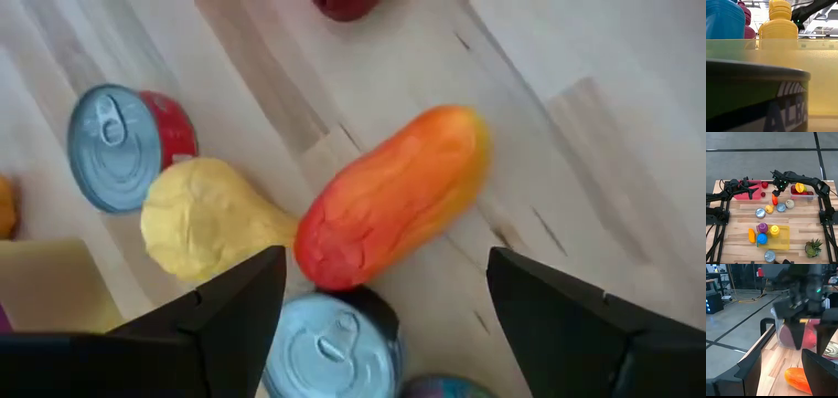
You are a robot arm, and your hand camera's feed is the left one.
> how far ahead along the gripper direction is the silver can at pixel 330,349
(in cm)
Close to 6.2cm.
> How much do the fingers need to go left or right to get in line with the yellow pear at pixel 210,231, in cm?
Looks like 8.6cm left.
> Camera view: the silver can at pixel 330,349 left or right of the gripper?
Left.
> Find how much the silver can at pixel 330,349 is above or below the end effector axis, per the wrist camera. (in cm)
Approximately 9.2cm down.
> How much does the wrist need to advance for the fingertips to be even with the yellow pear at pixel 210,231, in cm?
I'd say 7.4cm.
